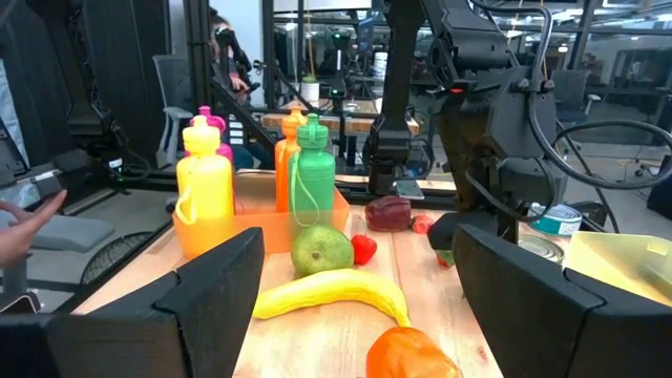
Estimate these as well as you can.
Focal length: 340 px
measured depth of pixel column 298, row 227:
0.497 m
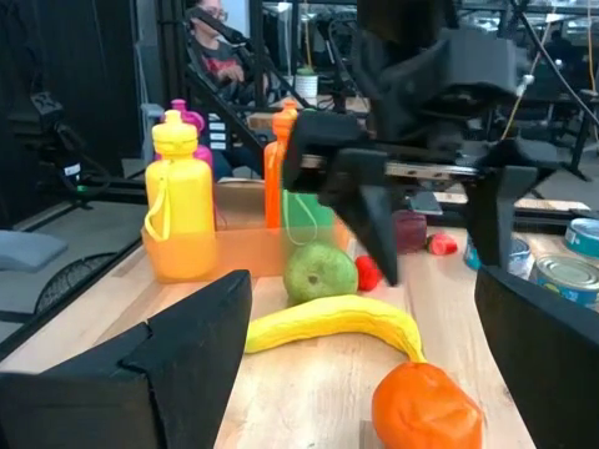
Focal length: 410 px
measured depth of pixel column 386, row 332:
0.388 m
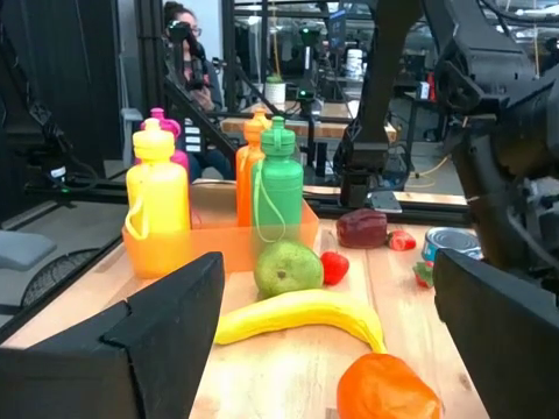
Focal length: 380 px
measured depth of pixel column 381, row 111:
0.590 m
